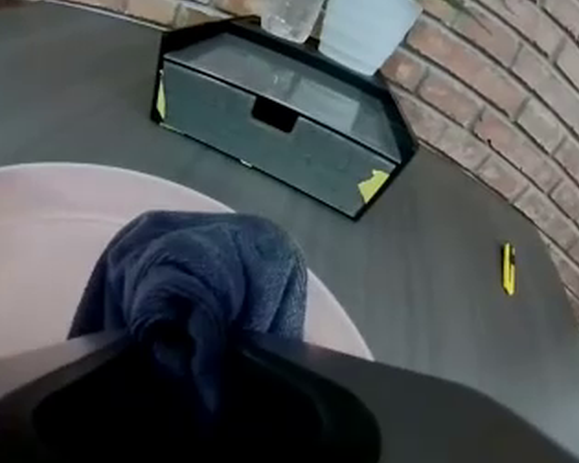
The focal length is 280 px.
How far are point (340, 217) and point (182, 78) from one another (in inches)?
6.68

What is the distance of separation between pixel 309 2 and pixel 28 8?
0.556 meters

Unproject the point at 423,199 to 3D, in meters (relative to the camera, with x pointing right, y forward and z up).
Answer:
(0.160, 0.339, 0.034)

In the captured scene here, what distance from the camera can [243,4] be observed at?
36.2cm

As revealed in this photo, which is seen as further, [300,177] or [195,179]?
[300,177]

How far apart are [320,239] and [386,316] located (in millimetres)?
70

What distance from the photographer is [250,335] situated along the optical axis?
96 mm

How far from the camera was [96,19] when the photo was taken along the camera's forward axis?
1.062ft

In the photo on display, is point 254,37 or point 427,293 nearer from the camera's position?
point 427,293

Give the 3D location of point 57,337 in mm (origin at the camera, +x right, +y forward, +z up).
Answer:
(-93, 88, -50)

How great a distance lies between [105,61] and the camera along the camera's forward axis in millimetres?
242

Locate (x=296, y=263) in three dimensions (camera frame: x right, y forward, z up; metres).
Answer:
(0.003, 0.123, -0.014)

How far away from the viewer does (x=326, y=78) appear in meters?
0.286

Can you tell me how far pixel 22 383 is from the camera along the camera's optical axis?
3.7cm

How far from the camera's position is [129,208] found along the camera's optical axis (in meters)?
0.121

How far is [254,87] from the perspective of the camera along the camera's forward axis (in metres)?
0.188

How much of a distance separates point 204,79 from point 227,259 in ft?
0.487

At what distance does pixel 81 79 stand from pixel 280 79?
0.676 ft

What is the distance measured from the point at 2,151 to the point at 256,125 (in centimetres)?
19.2

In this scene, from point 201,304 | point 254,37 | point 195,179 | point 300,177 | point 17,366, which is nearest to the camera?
point 17,366

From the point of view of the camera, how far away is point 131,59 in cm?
26.9

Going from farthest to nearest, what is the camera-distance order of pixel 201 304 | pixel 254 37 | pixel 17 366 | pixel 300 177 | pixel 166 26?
1. pixel 166 26
2. pixel 254 37
3. pixel 300 177
4. pixel 201 304
5. pixel 17 366
